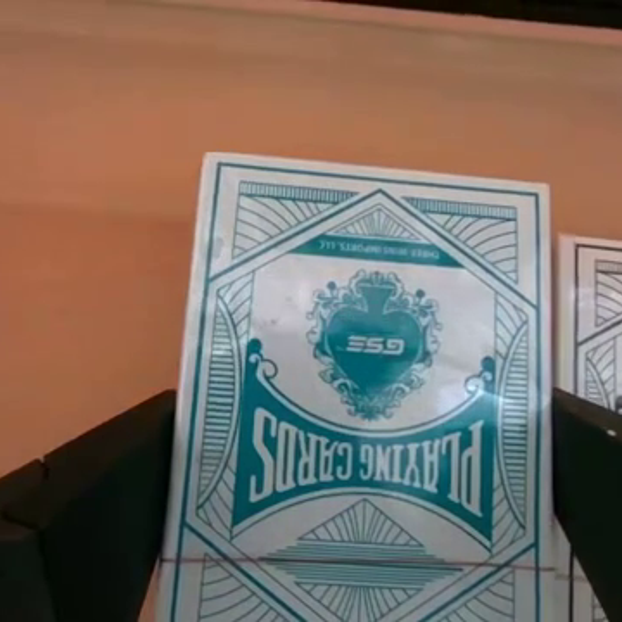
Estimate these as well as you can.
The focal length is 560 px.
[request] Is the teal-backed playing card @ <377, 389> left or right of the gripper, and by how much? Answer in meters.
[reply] I'd say 0.002 metres right.
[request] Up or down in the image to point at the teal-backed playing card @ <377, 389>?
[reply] Up, in the image.
